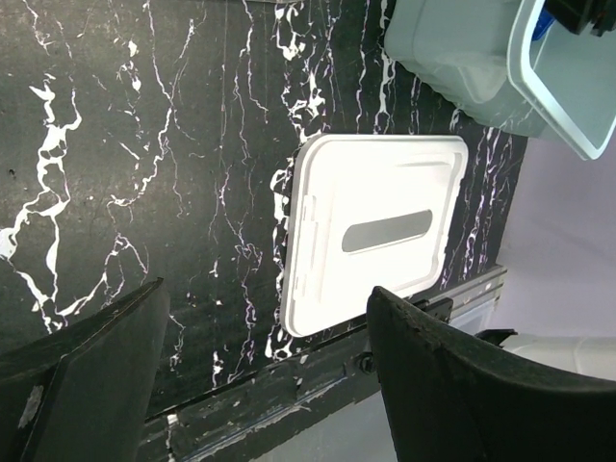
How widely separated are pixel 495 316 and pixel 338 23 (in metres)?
0.697

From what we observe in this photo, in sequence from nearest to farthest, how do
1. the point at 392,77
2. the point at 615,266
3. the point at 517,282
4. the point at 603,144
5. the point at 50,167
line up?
the point at 50,167 → the point at 392,77 → the point at 603,144 → the point at 615,266 → the point at 517,282

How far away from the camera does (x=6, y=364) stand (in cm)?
6.9

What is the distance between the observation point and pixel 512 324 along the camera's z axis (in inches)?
33.00

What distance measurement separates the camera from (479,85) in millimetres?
392

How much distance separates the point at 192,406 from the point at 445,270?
0.436 meters

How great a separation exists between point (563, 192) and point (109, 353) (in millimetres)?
784

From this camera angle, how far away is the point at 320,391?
1.748 ft

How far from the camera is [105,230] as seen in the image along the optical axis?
282 millimetres

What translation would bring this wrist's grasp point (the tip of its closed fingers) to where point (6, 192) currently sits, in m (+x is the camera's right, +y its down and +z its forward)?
(-0.165, -0.042, 0.085)

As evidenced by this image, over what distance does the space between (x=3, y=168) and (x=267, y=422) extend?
1.245ft

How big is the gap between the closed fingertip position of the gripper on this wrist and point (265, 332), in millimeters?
294

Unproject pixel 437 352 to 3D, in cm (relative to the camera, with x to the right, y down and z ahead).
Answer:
(2.6, 2.5, 8.7)

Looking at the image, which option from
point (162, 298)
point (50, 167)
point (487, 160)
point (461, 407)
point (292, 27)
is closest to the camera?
point (461, 407)

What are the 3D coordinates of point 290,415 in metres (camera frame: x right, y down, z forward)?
(-0.022, 0.225, 0.503)

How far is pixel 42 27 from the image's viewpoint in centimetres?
22.2

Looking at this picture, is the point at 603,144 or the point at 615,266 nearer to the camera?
the point at 603,144

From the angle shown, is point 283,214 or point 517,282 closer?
point 283,214

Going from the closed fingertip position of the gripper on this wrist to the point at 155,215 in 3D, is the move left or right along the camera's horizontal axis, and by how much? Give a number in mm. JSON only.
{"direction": "left", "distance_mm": 99}

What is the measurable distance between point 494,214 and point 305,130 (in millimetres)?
466

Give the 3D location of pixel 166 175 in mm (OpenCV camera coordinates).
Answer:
(-106, -41, 301)

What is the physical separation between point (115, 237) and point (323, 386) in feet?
1.155

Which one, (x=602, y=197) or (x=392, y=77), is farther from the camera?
(x=602, y=197)

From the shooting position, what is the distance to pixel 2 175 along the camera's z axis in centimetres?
22.9

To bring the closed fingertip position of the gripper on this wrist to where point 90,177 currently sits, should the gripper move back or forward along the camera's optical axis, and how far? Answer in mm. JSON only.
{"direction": "forward", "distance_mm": 116}

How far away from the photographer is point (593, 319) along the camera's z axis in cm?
73.1

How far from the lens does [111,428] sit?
3.63 inches
